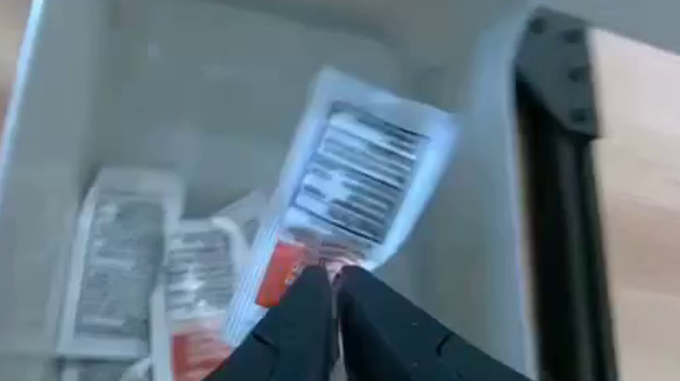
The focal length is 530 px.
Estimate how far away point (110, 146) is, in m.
0.188
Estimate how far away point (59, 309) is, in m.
0.160
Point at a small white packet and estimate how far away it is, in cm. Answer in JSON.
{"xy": [207, 243], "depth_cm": 18.1}
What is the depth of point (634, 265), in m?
0.240
